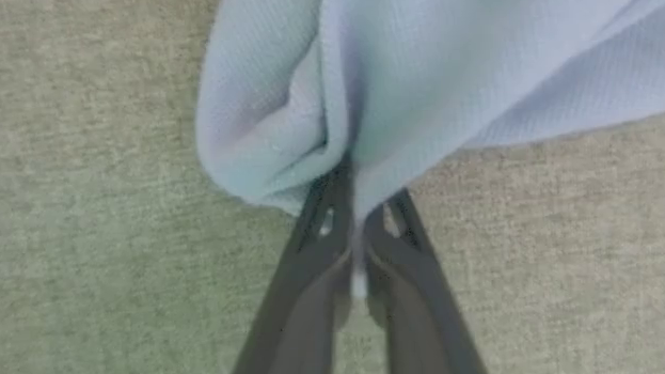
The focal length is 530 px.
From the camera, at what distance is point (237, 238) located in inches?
3.84

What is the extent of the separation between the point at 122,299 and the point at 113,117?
3.4 cm

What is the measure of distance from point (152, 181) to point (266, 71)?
28 mm

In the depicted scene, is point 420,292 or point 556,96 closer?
point 420,292

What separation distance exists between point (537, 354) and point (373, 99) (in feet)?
0.206

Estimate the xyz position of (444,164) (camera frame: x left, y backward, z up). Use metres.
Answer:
(-0.021, -0.099, 0.004)

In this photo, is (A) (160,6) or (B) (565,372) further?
(B) (565,372)

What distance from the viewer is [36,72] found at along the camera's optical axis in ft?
0.286

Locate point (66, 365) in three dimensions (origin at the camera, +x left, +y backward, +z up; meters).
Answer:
(0.050, -0.101, -0.033)

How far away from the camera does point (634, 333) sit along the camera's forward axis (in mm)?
111

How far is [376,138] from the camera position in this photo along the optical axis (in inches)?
3.68

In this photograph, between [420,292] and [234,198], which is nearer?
[420,292]

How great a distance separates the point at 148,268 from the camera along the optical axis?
9.8cm

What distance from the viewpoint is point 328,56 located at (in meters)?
0.087

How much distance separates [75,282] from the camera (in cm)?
9.7

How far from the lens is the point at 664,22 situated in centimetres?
9.4

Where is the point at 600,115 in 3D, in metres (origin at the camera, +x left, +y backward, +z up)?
(-0.050, -0.098, 0.013)

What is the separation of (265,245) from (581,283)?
0.064 metres

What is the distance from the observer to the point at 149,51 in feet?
0.288

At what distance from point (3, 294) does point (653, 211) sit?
0.125 metres

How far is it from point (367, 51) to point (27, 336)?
3.18 inches
